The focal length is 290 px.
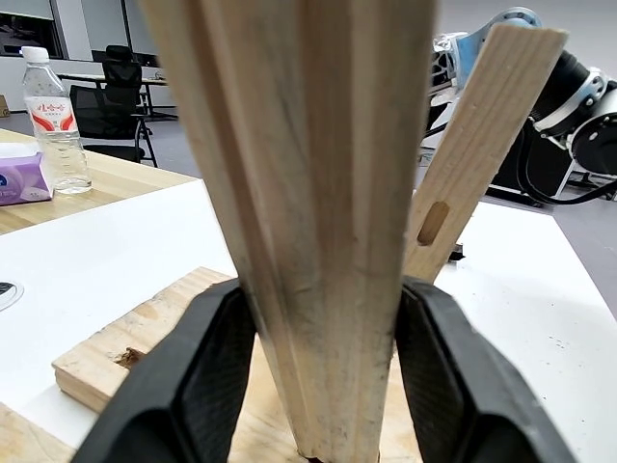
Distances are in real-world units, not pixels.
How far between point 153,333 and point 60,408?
69mm

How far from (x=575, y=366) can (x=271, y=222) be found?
0.33 metres

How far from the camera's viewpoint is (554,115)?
0.28 metres

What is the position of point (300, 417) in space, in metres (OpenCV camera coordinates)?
(-0.007, 0.061, 0.111)

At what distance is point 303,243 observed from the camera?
62 mm

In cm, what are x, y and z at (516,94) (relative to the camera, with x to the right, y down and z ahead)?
(8.2, -6.7, 12.2)

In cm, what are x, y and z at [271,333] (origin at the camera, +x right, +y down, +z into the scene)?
(-1.4, 2.2, 8.4)

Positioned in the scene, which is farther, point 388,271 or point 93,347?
point 93,347

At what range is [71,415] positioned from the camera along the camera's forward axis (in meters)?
0.19

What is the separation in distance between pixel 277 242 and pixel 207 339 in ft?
0.09

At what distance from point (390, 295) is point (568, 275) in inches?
18.92

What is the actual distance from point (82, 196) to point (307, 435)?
57.7cm

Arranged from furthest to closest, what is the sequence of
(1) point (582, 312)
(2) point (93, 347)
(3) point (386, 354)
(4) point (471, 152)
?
(1) point (582, 312), (2) point (93, 347), (4) point (471, 152), (3) point (386, 354)

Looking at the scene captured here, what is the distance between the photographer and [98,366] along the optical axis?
0.634 feet

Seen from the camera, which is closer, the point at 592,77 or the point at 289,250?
the point at 289,250

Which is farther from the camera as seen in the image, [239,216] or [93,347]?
[93,347]

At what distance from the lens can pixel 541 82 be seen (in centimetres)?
11.8

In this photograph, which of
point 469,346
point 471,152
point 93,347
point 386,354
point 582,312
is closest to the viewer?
point 469,346

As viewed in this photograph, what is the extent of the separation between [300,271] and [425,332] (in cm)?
3.2

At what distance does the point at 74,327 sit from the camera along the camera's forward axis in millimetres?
248

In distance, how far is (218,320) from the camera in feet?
0.22

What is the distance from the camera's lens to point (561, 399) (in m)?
0.23

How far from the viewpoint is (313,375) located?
91mm
